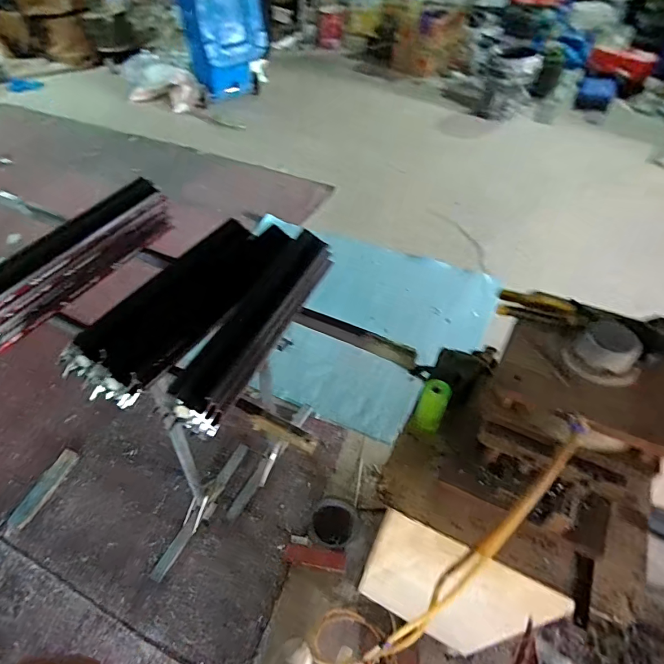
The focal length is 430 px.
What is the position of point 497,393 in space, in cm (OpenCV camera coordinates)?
(23.3, 9.2, 63.9)

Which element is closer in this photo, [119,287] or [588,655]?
[119,287]

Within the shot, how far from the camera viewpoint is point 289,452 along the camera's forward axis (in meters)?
1.744

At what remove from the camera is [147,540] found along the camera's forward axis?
1.476 meters

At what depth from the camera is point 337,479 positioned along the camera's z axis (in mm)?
1661

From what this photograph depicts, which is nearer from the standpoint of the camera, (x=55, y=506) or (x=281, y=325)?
(x=281, y=325)

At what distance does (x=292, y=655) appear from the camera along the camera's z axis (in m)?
1.194

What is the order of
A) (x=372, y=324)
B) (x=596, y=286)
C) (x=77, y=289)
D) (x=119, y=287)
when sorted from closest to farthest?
(x=77, y=289) < (x=119, y=287) < (x=372, y=324) < (x=596, y=286)

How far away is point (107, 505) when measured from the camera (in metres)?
1.569

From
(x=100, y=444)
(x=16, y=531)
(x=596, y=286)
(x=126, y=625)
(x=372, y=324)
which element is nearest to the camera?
(x=126, y=625)

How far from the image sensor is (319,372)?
7.078ft

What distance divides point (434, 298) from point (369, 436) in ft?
3.160

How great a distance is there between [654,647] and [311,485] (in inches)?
46.25

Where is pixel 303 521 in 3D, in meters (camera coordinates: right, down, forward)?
(-0.112, 0.725, 1.553)

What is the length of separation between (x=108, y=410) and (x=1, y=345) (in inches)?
40.35

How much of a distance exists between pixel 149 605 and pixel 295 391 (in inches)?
41.63

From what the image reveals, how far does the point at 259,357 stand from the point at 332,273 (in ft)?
5.609

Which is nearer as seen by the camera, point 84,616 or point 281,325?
point 281,325

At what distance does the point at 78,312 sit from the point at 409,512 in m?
0.937

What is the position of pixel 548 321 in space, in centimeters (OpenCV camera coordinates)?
(30.1, -0.9, 64.9)

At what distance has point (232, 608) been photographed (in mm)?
1338

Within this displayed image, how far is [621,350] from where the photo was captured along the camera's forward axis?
0.582 meters

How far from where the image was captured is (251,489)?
162.9 centimetres
